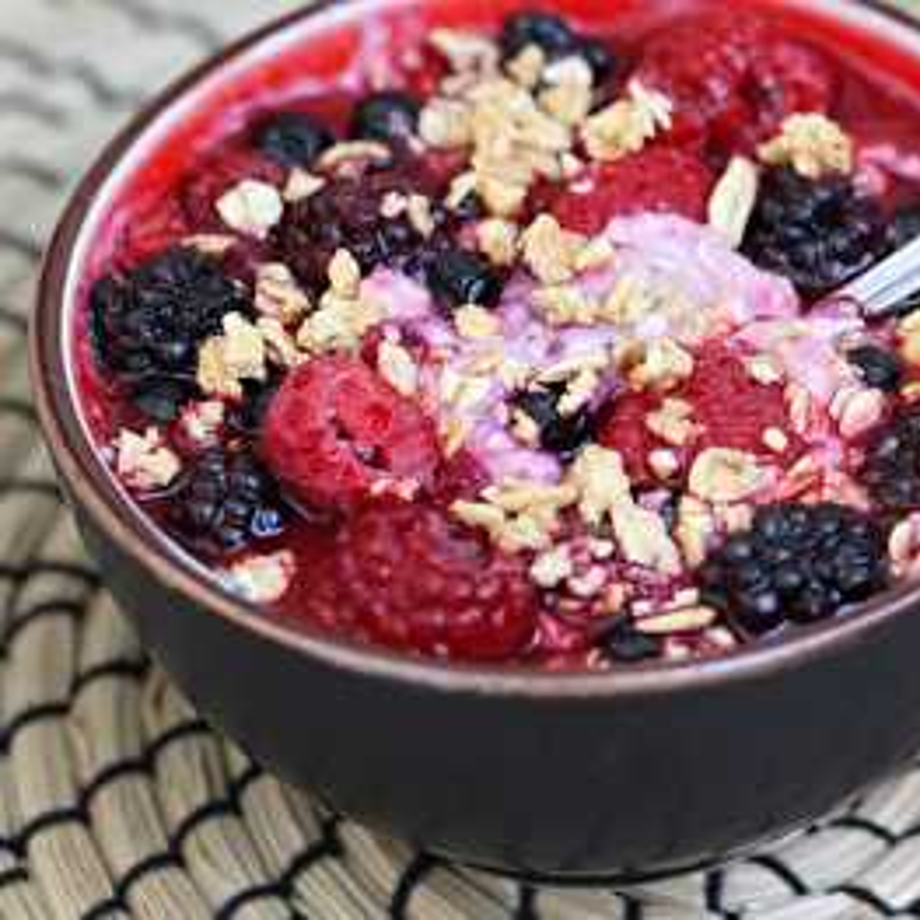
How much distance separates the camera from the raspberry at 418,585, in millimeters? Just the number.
390

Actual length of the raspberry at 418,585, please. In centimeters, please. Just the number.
2.4

